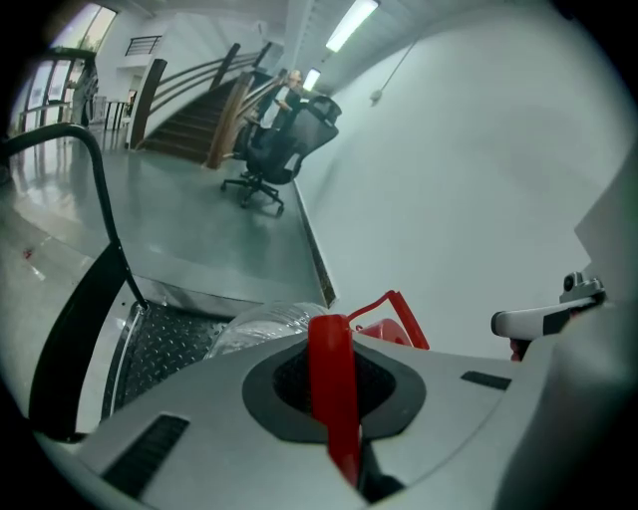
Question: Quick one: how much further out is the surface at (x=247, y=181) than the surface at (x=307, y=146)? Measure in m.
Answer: 0.206 metres

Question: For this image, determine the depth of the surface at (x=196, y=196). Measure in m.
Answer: 0.946 metres

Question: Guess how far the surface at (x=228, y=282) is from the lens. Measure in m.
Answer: 0.593 metres

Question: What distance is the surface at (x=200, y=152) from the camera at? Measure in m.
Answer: 1.438 metres

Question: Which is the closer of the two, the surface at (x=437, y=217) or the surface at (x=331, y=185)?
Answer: the surface at (x=437, y=217)

